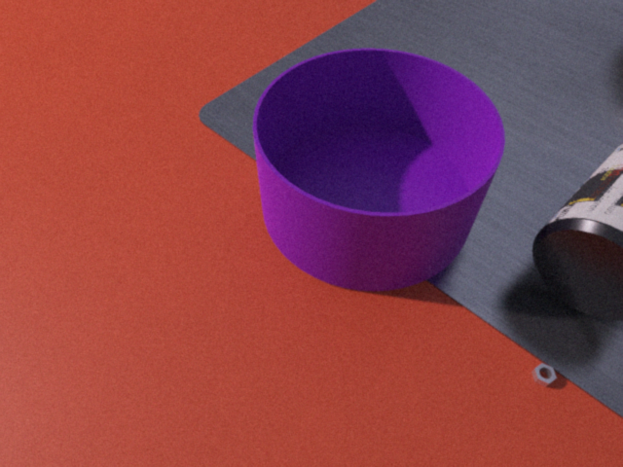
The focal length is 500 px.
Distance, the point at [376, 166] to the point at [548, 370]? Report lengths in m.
0.163 meters.
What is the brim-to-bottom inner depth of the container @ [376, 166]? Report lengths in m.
0.061 meters.
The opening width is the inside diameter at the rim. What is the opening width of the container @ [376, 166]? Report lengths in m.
0.135 meters.
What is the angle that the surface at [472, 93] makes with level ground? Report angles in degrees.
89°.
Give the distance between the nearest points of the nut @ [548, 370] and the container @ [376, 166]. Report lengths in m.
0.073 meters.
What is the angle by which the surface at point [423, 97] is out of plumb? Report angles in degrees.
0°.
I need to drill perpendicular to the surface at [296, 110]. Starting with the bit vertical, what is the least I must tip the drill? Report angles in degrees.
90°.
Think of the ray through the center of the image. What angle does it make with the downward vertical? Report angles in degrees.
37°.
